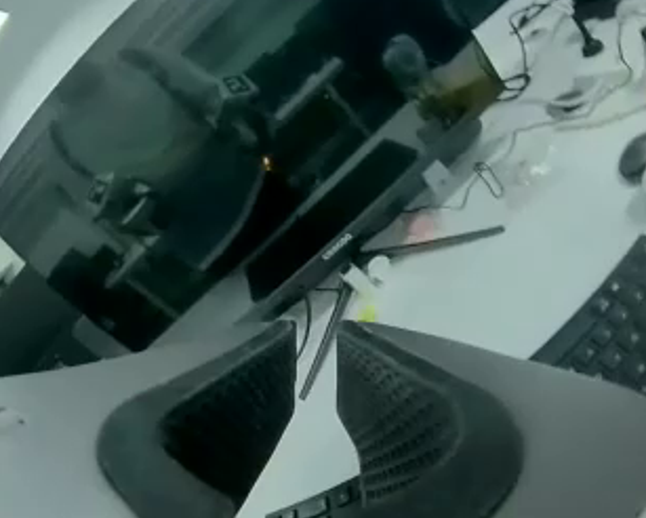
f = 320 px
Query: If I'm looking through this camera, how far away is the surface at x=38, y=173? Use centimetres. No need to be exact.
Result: Its depth is about 28 cm.
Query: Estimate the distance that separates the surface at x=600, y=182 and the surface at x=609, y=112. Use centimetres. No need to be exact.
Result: 12 cm or so.
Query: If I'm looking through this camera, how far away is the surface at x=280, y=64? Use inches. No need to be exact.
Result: I'd say 11 in.
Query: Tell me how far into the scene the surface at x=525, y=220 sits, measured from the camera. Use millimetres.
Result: Approximately 350 mm.
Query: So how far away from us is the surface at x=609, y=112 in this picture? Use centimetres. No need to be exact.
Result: The surface at x=609, y=112 sits about 31 cm away.
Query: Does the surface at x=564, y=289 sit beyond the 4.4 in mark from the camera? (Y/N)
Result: Y
